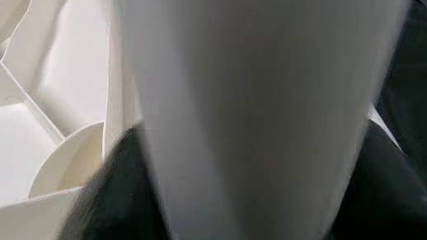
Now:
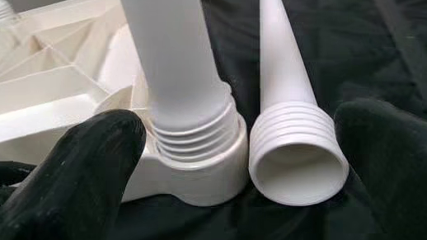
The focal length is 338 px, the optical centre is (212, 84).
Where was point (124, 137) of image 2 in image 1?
on the gripper
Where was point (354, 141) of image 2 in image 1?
on the gripper
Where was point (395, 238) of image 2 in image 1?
on the gripper
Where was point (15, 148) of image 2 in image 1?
out of view
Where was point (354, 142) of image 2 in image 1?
on the gripper
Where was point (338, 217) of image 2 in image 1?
out of view
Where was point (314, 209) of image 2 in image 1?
out of view
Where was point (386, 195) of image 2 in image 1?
on the gripper
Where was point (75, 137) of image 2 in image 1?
on the gripper
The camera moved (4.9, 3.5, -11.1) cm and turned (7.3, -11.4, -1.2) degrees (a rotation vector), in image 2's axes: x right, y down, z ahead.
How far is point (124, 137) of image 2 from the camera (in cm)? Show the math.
Same point in image 1: it moves with the camera, so can't triangulate
Depth ≈ 8.9 cm
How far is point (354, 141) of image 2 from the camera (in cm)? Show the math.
Same point in image 1: it moves with the camera, so can't triangulate
Depth ≈ 9.3 cm
